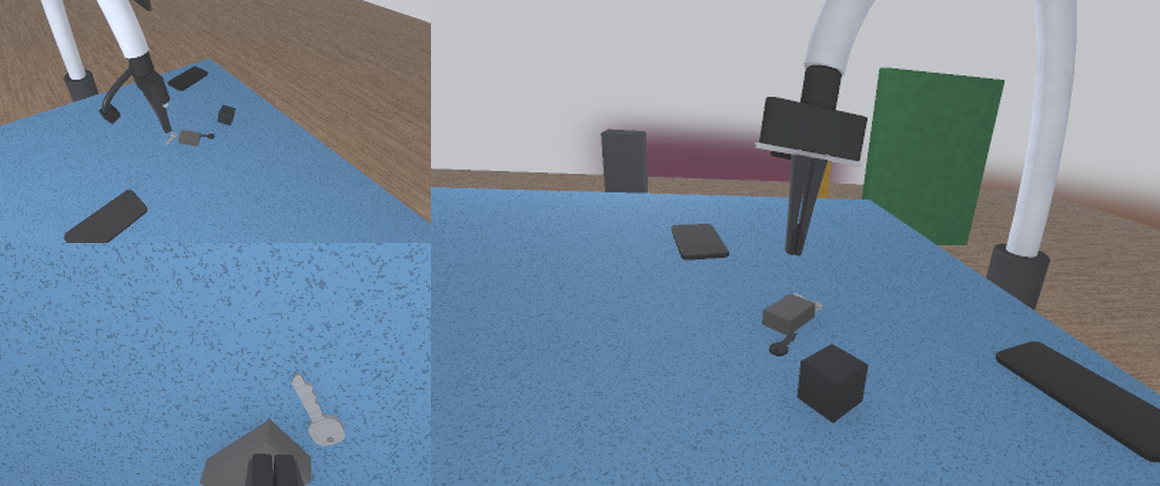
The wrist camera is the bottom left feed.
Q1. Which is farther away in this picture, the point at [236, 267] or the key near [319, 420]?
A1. key near [319, 420]

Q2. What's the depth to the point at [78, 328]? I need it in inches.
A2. 8.0

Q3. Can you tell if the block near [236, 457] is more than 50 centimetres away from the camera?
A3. No.

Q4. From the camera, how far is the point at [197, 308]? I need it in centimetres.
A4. 18.1

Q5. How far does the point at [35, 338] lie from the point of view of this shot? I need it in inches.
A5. 8.4

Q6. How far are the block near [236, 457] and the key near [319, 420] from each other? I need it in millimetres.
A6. 51

